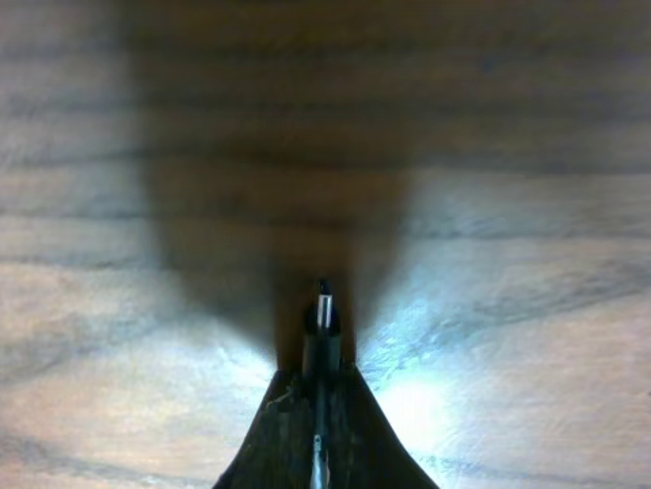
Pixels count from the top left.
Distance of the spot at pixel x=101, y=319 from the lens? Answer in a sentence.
In this image, the depth of the spot at pixel x=101, y=319 is roughly 8.8 cm.
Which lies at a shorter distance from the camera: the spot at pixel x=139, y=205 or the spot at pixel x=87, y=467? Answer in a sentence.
Looking at the spot at pixel x=139, y=205 and the spot at pixel x=87, y=467, what sits nearer the lens is the spot at pixel x=139, y=205.
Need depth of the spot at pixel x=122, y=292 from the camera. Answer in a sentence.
The camera sees the spot at pixel x=122, y=292 at a depth of 8.4 cm.
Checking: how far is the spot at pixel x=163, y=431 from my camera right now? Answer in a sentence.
The z-distance from the camera to the spot at pixel x=163, y=431 is 10.5 cm.
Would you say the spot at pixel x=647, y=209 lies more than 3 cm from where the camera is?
yes
